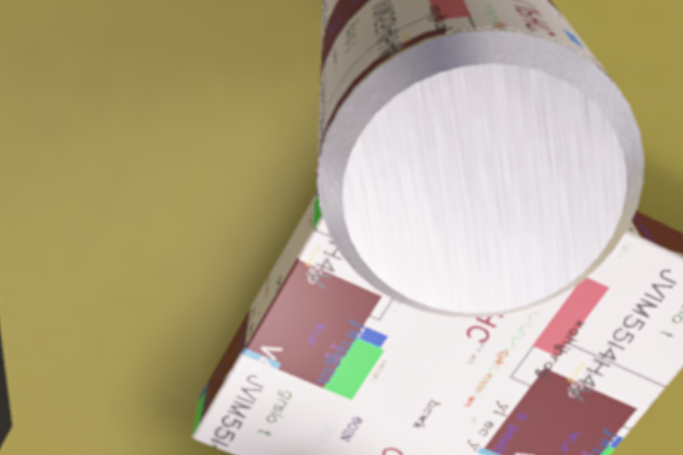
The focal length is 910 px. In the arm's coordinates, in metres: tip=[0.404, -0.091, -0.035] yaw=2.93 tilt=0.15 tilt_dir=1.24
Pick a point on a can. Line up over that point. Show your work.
Can: at (462, 117)
Going straight down, the gripper lands at: (394, 198)
Error right in the image ~ 0.010 m
Error up in the image ~ 0.013 m
Image right, in the arm's axes = (cos(yaw), sin(yaw)) = (cos(2.93), sin(2.93)) = (-0.978, 0.210)
Image up, in the arm's axes = (-sin(yaw), cos(yaw)) = (-0.210, -0.978)
Move = error right * image right + error up * image up = 0.010 * (-0.978, 0.210) + 0.013 * (-0.210, -0.978) = (-0.013, -0.011) m
Goal = tip + move = (0.404, -0.091) + (-0.013, -0.011) = (0.391, -0.102) m
Distance to move = sqrt((-0.013)**2 + (-0.011)**2) = 0.017 m
Lined up before the move (within 0.02 m)? 0.017 < 0.02, so yes
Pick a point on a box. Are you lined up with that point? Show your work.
Box: at (452, 379)
Going straight down, the gripper lands at: (394, 198)
Error right in the image ~ 0.026 m
Error up in the image ~ -0.129 m
Image right, in the arm's axes = (cos(yaw), sin(yaw)) = (cos(2.93), sin(2.93)) = (-0.978, 0.210)
Image up, in the arm's axes = (-sin(yaw), cos(yaw)) = (-0.210, -0.978)
Move = error right * image right + error up * image up = 0.026 * (-0.978, 0.210) + (-0.129) * (-0.210, -0.978) = (0.002, 0.132) m
Goal = tip + move = (0.404, -0.091) + (0.002, 0.132) = (0.406, 0.041) m
Distance to move = sqrt(0.002**2 + 0.132**2) = 0.132 m
Lined up (within 0.02 m)? 0.132 >= 0.02, so no
